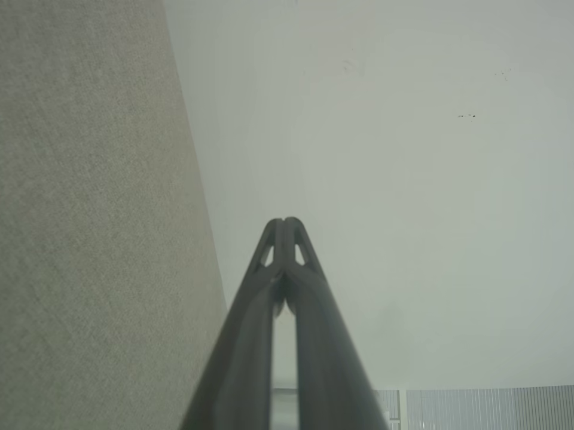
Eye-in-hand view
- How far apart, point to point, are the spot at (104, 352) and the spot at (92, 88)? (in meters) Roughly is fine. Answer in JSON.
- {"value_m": 0.18}
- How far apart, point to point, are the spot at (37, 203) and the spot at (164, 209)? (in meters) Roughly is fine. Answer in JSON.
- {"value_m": 0.14}
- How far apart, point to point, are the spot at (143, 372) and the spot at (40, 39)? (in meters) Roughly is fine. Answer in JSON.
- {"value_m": 0.26}
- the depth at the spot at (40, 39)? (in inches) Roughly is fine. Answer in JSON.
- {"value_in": 6}
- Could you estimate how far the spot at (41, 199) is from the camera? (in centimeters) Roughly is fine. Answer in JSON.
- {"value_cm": 16}
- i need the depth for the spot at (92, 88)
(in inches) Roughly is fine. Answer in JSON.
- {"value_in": 8}
